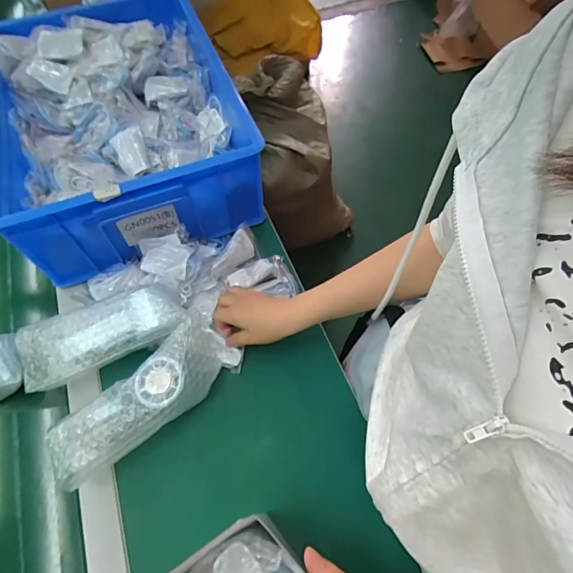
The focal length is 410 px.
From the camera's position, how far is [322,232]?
57.01 inches

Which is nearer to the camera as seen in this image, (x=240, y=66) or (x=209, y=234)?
(x=209, y=234)

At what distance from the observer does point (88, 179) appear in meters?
0.587

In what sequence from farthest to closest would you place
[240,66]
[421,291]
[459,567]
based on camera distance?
[240,66]
[421,291]
[459,567]

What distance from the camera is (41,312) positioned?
1.359 metres

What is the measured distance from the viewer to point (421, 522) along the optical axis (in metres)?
0.290

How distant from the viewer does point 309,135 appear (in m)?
1.141

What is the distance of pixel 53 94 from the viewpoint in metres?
0.631

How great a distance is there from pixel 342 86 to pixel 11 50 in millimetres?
1761

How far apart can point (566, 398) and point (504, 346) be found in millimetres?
32

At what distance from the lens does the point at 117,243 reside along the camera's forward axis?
0.569 metres

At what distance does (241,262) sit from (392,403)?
311 millimetres

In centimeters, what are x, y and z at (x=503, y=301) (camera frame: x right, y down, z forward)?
(10.6, 0.7, 20.4)

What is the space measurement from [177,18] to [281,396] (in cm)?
65.8

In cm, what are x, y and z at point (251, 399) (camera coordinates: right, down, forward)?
(-4.5, 14.2, 53.3)

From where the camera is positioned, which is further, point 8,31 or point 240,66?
point 240,66

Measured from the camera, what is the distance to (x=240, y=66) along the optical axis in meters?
1.815

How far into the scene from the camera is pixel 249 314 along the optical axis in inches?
19.60

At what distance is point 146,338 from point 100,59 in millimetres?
448

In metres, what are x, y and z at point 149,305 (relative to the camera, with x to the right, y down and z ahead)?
(-0.168, 0.022, 0.502)

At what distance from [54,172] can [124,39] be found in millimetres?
252

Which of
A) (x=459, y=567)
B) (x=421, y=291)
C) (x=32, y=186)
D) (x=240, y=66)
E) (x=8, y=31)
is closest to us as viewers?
(x=459, y=567)

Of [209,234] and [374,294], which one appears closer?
[374,294]
